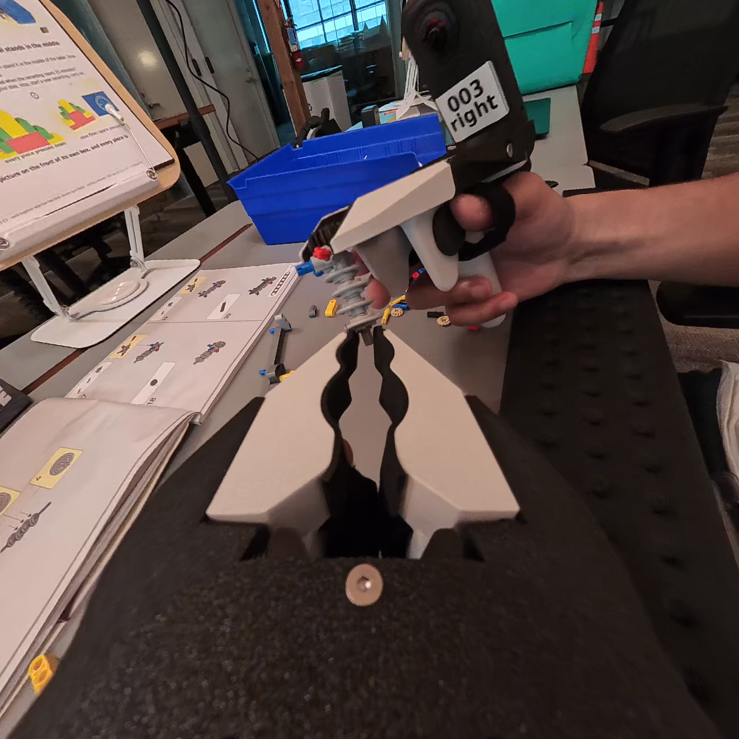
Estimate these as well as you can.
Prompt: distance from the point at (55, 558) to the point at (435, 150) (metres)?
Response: ~0.672m

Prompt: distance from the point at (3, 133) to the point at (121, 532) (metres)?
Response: ~0.437m

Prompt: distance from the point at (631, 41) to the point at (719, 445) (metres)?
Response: ~1.296m

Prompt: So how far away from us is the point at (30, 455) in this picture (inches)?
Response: The depth is 10.8in.

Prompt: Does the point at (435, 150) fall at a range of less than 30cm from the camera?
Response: Nope.

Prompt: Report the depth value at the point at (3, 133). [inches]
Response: Somewhere near 12.9in.

